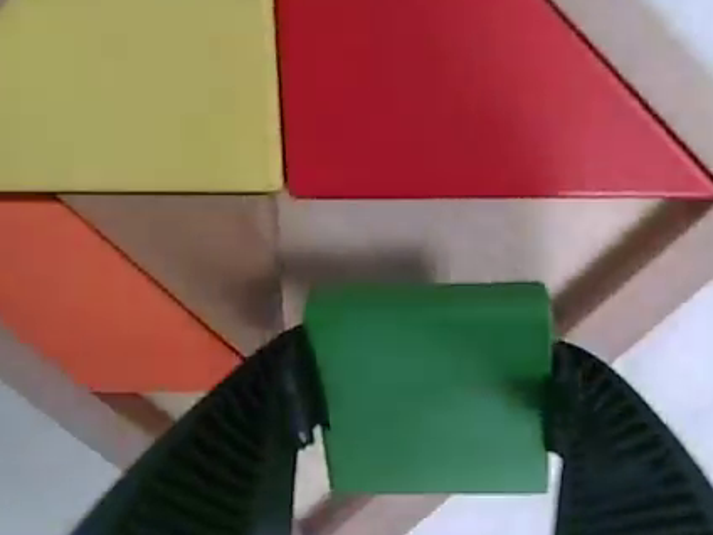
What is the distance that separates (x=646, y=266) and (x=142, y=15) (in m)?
0.09

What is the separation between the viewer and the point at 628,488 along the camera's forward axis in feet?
0.29

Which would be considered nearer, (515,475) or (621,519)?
(621,519)

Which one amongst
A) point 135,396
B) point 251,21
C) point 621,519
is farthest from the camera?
point 135,396

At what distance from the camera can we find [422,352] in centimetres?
11.4

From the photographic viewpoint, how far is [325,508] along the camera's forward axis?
0.487 feet

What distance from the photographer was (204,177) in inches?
4.72

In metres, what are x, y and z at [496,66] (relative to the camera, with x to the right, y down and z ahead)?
(0.021, -0.030, 0.109)

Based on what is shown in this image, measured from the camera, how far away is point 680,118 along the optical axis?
4.34 inches

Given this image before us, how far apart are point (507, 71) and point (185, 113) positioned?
0.159ft

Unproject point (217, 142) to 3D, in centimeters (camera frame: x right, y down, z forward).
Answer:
(-2.1, -1.9, 11.8)

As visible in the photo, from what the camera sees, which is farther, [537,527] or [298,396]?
[537,527]

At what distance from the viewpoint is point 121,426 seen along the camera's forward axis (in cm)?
13.9

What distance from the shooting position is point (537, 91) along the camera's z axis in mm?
110

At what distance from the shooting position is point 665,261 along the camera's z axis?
11.8cm

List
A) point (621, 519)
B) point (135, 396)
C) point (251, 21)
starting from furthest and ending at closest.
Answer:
1. point (135, 396)
2. point (251, 21)
3. point (621, 519)

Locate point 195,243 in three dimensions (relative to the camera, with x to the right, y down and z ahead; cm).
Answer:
(-2.6, -0.4, 12.4)

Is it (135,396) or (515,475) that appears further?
(135,396)

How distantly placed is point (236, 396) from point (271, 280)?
0.078 ft

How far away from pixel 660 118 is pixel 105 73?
0.274ft

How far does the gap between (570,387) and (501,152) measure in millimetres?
37

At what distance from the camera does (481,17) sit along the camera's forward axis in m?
0.11

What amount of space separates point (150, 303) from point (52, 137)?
0.098ft
